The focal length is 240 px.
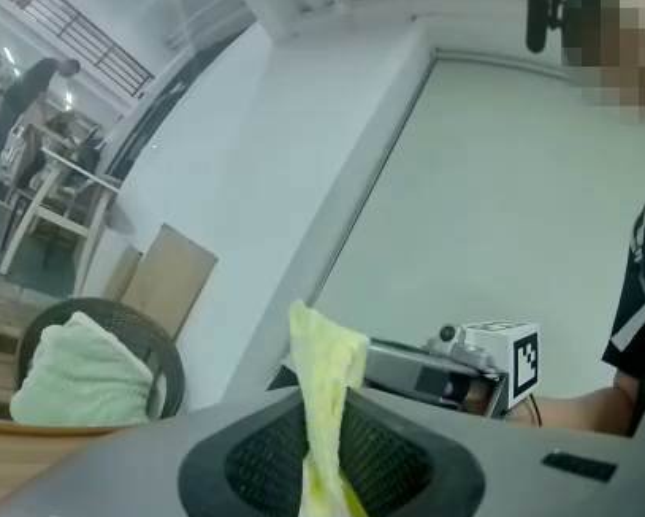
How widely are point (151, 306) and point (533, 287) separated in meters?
1.540

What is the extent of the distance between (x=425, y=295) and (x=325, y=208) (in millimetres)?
444

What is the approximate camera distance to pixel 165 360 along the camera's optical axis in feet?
2.385

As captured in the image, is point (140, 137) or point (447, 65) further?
point (140, 137)

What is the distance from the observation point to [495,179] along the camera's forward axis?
772 mm

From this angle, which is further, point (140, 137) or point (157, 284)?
point (140, 137)

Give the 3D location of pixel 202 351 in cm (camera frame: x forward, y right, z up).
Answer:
(78.8, -44.5, -33.9)

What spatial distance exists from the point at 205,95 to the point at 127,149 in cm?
324.4

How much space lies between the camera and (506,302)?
63.5 cm

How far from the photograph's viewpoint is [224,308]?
0.813m

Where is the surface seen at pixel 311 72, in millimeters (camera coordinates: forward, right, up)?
(1176, -61, 1059)

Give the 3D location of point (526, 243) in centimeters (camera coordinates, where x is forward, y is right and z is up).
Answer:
(65.9, 68.1, 5.8)

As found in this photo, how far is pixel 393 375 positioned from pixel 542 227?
2.873 feet

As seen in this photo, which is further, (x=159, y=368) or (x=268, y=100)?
(x=268, y=100)

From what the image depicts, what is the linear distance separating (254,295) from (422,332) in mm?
564

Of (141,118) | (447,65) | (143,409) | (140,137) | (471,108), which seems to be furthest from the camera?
(141,118)

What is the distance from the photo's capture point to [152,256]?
1.146 m

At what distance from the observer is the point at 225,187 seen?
1.081 metres

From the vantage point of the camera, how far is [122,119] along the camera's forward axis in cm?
398.7

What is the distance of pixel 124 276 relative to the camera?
1.189 meters

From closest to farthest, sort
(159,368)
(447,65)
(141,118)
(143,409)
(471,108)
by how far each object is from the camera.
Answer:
(143,409) → (159,368) → (471,108) → (447,65) → (141,118)

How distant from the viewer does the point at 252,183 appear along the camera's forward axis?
998 mm

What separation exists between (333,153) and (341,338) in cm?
86.4
